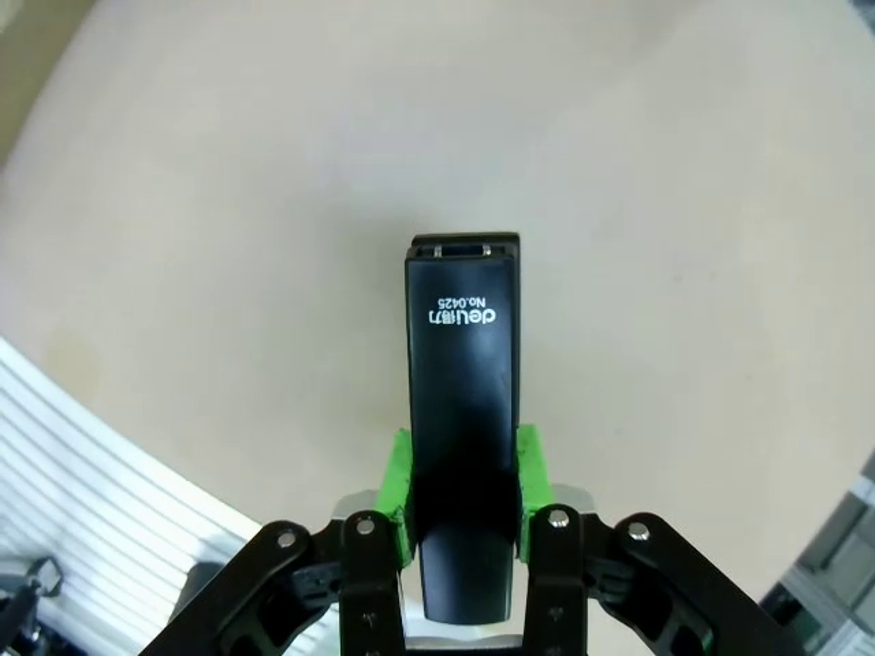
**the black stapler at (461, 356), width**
2.8 centimeters wide.

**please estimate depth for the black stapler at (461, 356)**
12.4 centimeters from the camera.

